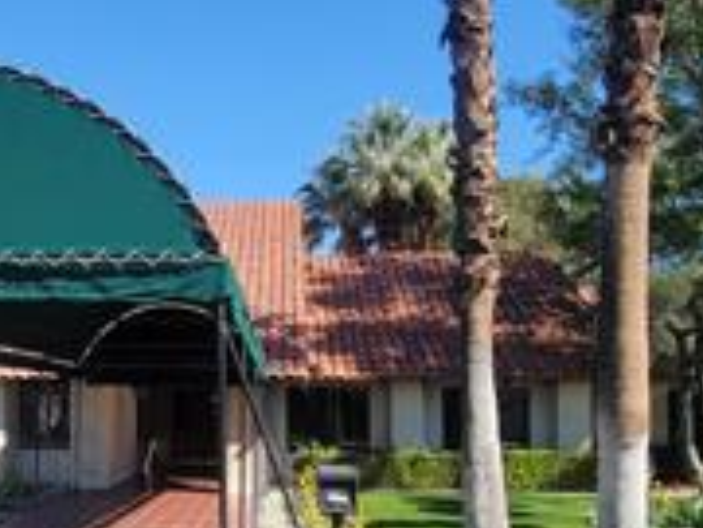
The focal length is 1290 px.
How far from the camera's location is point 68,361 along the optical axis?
651 inches

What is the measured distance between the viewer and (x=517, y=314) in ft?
89.5

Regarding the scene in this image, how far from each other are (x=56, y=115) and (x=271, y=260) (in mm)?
19485

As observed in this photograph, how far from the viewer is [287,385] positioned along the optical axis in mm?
25264

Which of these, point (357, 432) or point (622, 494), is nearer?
point (622, 494)

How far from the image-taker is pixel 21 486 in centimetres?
2030

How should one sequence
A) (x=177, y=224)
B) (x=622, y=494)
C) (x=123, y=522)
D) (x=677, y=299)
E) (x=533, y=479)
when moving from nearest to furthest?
(x=177, y=224), (x=622, y=494), (x=123, y=522), (x=677, y=299), (x=533, y=479)

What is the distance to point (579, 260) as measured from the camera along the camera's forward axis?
2756cm

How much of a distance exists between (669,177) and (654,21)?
1637 cm

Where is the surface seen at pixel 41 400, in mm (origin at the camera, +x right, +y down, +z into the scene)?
(-5848, 2560, 23710)

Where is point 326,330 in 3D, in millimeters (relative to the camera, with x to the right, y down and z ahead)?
(-579, 1364, 26696)

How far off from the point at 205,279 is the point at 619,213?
3123 mm

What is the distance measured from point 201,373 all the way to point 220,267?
1206 centimetres

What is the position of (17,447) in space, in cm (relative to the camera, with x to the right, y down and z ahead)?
(-634, 348, 2378)

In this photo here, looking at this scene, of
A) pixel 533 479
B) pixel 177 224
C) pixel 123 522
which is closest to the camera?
pixel 177 224

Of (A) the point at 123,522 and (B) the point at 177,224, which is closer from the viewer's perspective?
(B) the point at 177,224

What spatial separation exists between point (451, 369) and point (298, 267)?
3.85m

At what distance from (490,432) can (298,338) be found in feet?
53.1

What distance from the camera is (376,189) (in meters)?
39.6

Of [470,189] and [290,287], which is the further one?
[290,287]

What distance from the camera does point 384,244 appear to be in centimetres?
4090

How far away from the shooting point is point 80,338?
13994 mm

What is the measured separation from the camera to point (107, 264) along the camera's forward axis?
7.42m
